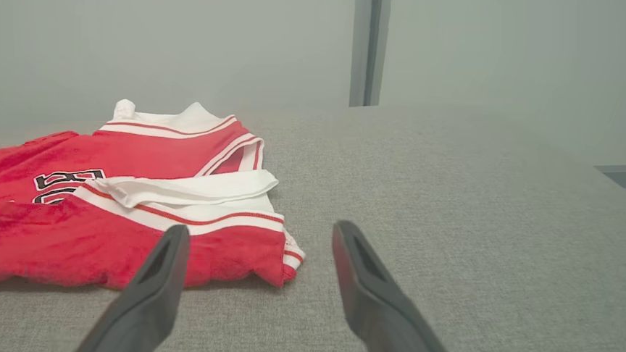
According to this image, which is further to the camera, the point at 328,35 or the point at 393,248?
the point at 328,35

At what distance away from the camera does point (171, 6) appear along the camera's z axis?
677 millimetres

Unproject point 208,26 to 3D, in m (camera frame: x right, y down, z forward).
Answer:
(-0.208, -0.296, 0.704)

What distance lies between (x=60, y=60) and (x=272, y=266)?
772 millimetres

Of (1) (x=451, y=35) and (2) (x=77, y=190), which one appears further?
(1) (x=451, y=35)

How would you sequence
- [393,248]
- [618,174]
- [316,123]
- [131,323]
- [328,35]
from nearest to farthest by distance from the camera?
[131,323]
[393,248]
[316,123]
[328,35]
[618,174]

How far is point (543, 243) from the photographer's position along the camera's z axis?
267 millimetres

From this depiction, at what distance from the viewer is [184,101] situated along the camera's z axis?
769mm

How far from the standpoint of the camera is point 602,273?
0.810ft

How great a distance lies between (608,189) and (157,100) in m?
0.76

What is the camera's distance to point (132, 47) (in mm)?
704

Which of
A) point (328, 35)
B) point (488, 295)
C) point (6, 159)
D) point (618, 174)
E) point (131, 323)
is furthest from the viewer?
point (618, 174)

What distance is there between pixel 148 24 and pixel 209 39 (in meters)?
0.12

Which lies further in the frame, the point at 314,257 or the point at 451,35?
the point at 451,35

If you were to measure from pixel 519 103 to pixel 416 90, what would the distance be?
234 millimetres

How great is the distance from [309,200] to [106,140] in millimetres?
221

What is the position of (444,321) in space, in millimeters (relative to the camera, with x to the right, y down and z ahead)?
(72, 82, 206)

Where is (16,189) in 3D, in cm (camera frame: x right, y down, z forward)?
(-25.7, 1.0, 27.3)

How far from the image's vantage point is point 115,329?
6.2 centimetres

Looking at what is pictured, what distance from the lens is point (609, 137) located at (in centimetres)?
93.8

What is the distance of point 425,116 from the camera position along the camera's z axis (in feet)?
1.53

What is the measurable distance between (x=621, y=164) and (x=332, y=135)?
3.068 ft

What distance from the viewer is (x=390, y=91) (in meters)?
0.82
